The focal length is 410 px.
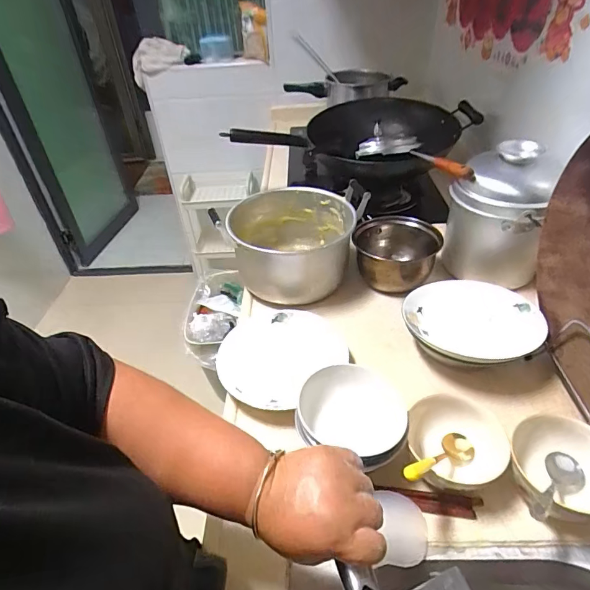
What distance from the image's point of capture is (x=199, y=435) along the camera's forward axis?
344 millimetres

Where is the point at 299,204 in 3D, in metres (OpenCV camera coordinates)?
(0.010, -0.193, 0.867)

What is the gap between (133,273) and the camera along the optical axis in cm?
268.6

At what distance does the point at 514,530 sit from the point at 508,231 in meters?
0.461

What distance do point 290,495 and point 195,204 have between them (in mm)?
1713

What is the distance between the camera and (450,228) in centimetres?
82.5

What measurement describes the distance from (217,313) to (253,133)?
1.557 feet

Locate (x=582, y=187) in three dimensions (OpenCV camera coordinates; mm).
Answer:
(369, -138, 524)

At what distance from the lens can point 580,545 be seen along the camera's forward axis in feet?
1.457

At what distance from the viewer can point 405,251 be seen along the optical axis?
825mm

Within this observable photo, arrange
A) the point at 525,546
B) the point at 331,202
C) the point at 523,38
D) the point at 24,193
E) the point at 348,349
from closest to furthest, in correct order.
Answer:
the point at 525,546
the point at 348,349
the point at 331,202
the point at 523,38
the point at 24,193

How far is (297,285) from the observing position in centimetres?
72.7

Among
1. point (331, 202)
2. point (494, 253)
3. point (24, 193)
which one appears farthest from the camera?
point (24, 193)

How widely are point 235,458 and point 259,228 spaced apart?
637 mm

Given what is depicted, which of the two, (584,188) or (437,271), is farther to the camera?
(437,271)

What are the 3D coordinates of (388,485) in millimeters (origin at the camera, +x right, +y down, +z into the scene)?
(111, 226, 484)

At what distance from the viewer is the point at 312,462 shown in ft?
1.107

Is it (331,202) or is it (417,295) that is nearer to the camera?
(417,295)

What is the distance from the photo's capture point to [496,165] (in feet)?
2.281

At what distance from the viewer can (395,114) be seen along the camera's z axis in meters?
1.049

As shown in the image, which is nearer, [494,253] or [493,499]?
[493,499]

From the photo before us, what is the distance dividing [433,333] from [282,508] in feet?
1.466

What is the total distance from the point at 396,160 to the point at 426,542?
763 mm
